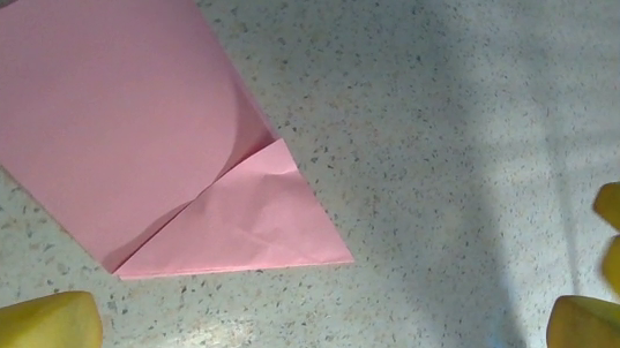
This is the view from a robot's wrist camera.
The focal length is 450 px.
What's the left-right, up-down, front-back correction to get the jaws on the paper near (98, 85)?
9 centimetres left, 2 centimetres up, 10 centimetres forward.
